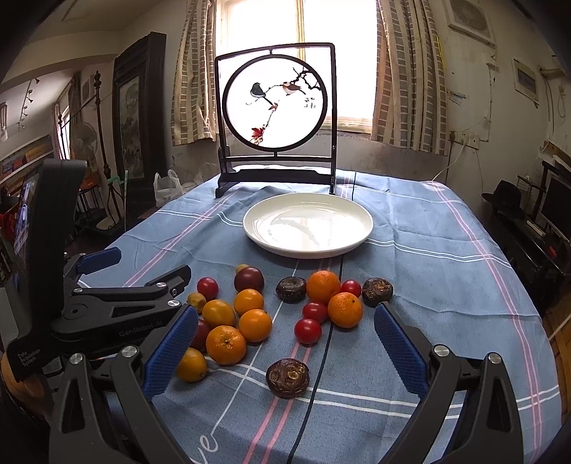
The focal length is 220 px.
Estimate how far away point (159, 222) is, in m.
0.495
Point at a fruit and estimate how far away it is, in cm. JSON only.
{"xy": [225, 340], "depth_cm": 20.1}
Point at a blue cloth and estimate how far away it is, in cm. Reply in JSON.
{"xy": [456, 287], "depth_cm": 27.8}
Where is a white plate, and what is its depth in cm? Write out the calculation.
Position in the image: (306, 226)
Endpoints: (243, 224), (372, 227)
Span in the image = √((372 - 243)² + (227 - 224)²) = 129 px
Physical span ≈ 24.7 cm
Depth = focal length · physical span / span in the image = 220 · 24.7 / 129 = 42.1 cm
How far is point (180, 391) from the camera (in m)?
0.166
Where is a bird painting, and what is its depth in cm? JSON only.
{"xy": [290, 87], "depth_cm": 49.4}
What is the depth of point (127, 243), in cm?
41.6
